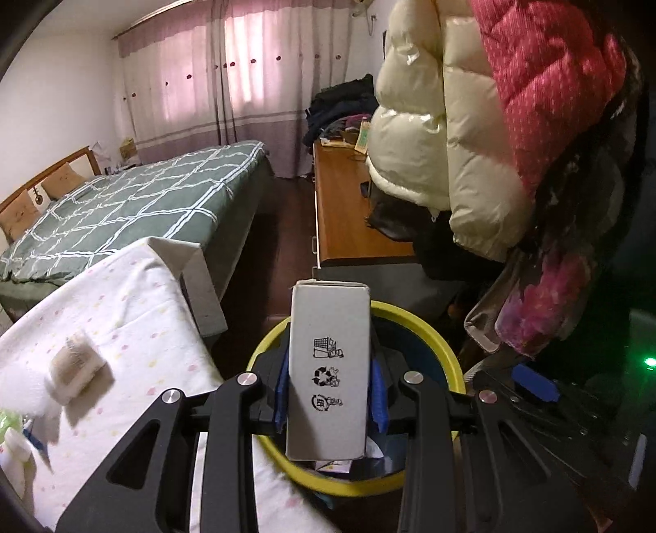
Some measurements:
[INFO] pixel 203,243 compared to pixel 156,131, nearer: Pixel 203,243.
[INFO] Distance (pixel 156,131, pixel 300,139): 188 centimeters.
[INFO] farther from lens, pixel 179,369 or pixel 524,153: Pixel 179,369.
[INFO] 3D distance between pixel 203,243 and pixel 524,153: 88 centimeters.
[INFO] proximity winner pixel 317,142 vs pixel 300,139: Pixel 317,142.
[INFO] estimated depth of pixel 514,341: 25 centimeters.
